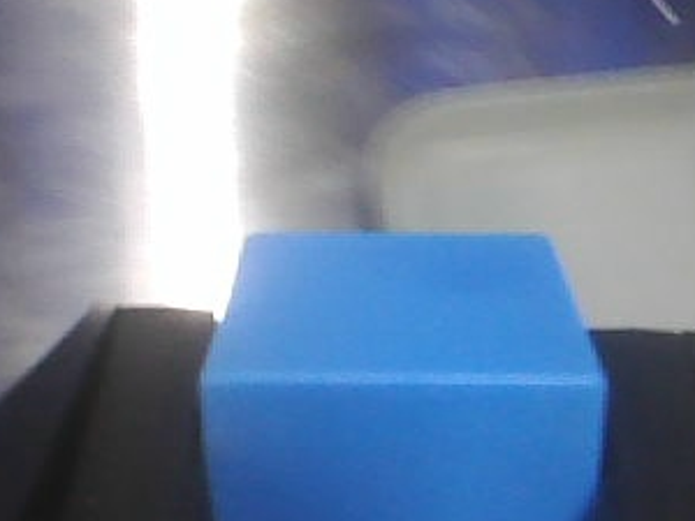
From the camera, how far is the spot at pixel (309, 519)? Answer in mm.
Depth: 98 mm.

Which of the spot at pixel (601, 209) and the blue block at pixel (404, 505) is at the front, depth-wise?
That's the blue block at pixel (404, 505).

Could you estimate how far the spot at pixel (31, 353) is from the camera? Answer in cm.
Estimated at 30.2 cm.

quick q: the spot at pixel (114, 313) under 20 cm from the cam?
yes

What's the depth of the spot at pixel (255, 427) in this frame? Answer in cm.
Its depth is about 9.3 cm.

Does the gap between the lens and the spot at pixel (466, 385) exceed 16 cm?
no

